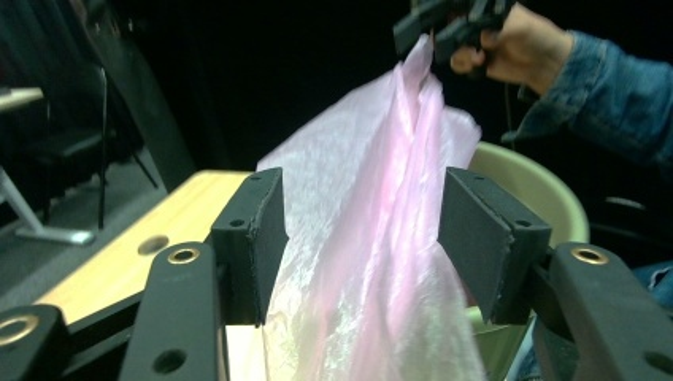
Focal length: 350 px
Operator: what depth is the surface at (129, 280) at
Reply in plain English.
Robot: Roughly 0.50 m from the viewpoint.
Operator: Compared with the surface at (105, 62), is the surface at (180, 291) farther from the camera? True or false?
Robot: false
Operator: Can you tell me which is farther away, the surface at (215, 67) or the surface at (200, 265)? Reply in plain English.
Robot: The surface at (215, 67), it's more distant.
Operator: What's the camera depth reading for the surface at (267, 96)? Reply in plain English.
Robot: About 1.40 m.
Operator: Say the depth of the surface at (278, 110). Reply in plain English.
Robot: Maybe 1.42 m.
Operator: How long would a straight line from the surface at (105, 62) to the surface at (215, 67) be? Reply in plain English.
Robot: approx 0.44 m
